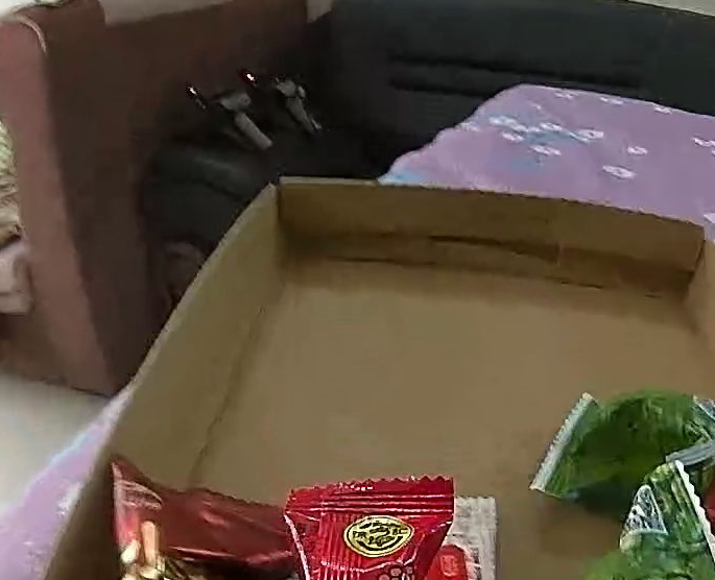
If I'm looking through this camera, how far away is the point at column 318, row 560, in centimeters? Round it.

Around 11 centimeters.

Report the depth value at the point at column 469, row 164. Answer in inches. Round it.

Roughly 17 inches.

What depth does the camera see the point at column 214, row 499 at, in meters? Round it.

I'd estimate 0.14 meters.

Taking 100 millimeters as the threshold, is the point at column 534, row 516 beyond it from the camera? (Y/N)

Y

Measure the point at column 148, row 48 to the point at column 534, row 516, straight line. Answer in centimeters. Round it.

That's roughly 129 centimeters.

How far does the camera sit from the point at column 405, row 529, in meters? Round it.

Its depth is about 0.11 meters.

